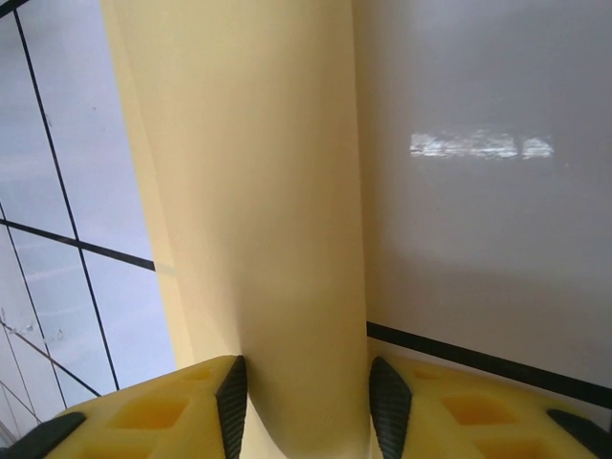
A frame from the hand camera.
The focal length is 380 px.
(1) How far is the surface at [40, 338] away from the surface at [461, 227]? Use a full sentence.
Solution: The distance from the surface at [40, 338] to the surface at [461, 227] is 300 millimeters.
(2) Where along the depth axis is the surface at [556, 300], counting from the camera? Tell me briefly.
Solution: The surface at [556, 300] sits 64 millimeters from the camera.
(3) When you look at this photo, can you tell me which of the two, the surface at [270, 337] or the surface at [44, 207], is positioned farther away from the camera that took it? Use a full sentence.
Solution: Of the surface at [270, 337] and the surface at [44, 207], the more remote from the camera is the surface at [44, 207].
